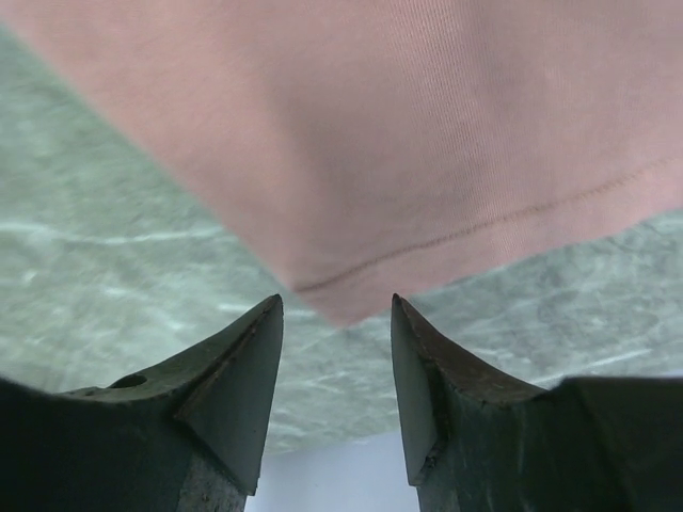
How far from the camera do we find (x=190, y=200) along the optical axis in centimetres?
13.2

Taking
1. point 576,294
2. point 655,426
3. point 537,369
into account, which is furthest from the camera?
point 537,369

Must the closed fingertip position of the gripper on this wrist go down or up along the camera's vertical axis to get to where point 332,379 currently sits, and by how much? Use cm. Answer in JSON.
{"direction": "down", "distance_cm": 5.2}

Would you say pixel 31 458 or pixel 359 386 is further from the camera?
pixel 359 386

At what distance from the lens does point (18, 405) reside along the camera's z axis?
3.7cm

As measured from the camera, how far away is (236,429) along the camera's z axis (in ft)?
0.301

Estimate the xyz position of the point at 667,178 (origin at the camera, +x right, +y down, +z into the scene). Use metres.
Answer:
(0.103, -0.024, 0.134)

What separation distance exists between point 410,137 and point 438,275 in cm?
6.8

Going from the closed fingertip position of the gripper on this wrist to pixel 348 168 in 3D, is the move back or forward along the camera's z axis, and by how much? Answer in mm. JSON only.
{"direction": "back", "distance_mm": 23}

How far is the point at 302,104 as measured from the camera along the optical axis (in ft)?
0.359

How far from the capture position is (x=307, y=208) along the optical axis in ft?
0.451

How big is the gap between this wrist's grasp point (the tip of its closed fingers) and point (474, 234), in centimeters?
5.6

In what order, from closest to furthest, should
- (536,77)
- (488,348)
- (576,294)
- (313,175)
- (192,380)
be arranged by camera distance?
(192,380) < (536,77) < (313,175) < (576,294) < (488,348)

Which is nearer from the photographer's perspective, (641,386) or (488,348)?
(641,386)

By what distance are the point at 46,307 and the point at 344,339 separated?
128 mm

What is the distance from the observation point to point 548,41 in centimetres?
9.7

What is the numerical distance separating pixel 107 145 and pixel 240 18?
54 millimetres

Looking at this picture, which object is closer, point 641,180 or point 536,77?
point 536,77

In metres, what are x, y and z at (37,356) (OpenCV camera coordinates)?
(-0.152, 0.050, 0.202)

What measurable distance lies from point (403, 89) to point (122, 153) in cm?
8.0

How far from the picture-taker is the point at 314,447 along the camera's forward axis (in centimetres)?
33.0

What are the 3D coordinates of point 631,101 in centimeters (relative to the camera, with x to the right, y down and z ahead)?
(7.5, -4.1, 11.1)

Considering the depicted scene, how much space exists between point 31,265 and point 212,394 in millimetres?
120

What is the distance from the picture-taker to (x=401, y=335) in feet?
0.378

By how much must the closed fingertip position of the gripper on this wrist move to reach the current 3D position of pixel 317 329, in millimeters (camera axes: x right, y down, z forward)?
(-10, 16, 45)

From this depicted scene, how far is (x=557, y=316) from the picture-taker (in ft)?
0.646

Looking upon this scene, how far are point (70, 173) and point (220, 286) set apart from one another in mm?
65
